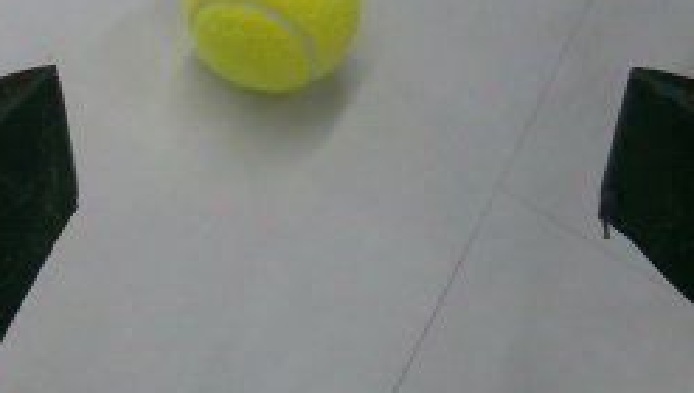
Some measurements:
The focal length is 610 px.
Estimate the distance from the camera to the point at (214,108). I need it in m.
0.238 meters

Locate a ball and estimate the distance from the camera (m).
(271,4), 0.196 meters

